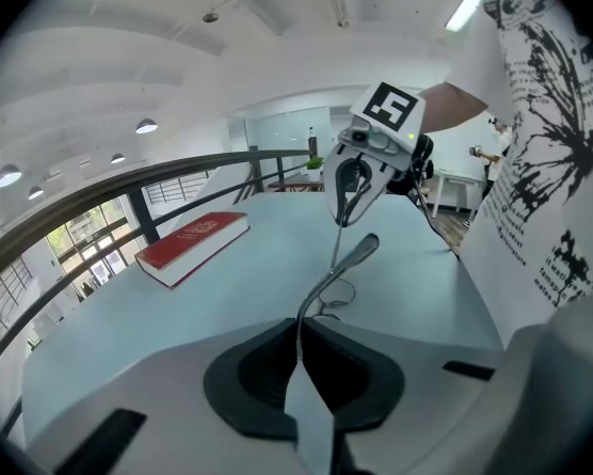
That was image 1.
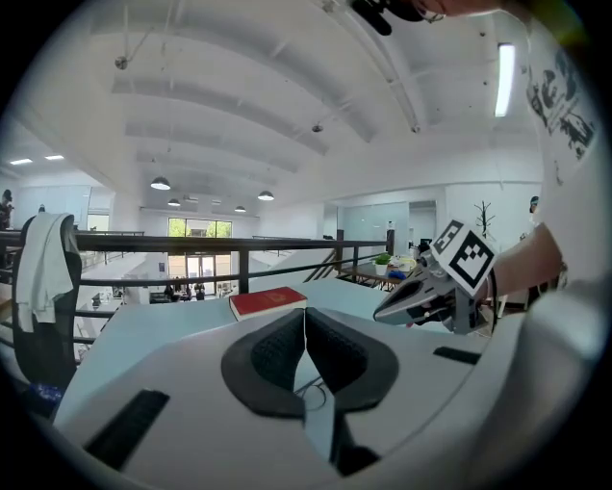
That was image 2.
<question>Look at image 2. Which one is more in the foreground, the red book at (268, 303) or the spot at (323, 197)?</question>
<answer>the red book at (268, 303)</answer>
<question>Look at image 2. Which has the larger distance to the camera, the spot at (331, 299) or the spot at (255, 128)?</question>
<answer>the spot at (255, 128)</answer>
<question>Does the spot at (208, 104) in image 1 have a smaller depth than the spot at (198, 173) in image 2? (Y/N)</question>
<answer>Y</answer>
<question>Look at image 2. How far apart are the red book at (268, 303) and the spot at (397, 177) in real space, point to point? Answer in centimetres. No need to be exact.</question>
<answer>about 400 cm</answer>
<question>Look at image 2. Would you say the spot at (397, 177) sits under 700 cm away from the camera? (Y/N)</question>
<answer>Y</answer>
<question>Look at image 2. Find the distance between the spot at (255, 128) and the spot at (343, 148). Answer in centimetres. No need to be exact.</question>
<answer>about 264 cm</answer>
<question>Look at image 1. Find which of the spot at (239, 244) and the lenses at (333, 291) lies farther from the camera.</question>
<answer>the spot at (239, 244)</answer>
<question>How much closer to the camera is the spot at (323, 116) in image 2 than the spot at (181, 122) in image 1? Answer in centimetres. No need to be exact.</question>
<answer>80 cm</answer>
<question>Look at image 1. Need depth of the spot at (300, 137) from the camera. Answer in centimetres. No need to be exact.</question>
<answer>about 464 cm</answer>
